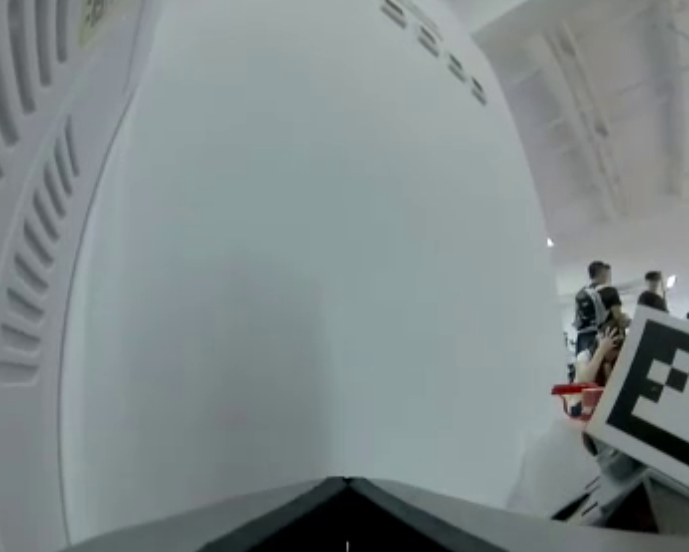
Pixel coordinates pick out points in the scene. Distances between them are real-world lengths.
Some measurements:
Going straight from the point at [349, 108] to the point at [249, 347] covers 0.369m.
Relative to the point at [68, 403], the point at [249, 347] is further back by 0.094m.
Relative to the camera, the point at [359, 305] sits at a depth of 0.324m.
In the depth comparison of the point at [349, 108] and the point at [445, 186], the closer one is the point at [349, 108].
